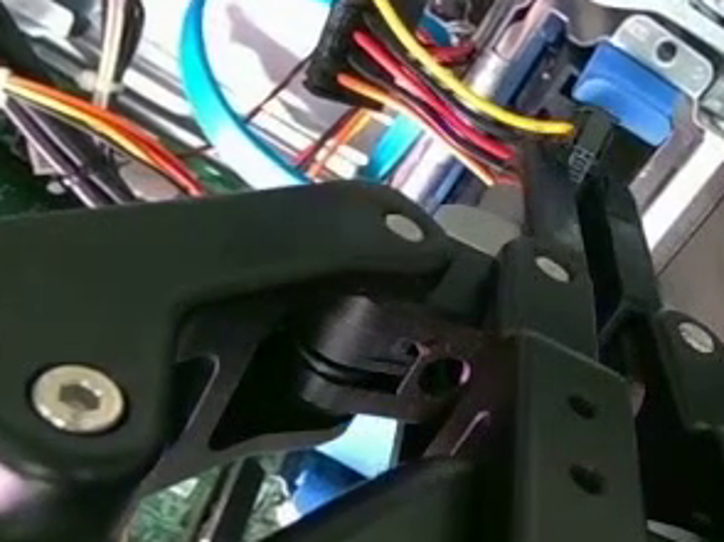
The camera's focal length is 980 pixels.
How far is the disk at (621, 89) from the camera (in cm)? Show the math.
Real size ≈ 1.7 cm
Edges: (585, 66), (673, 121)
Apparent size = √((673 - 585)² + (121 - 66)²) = 104 px
Depth = focal length × real size / apparent size = 980 × 1.7 / 104 = 16.0 cm
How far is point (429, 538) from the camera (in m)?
0.079
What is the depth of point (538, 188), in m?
0.147
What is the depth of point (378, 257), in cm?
10.8
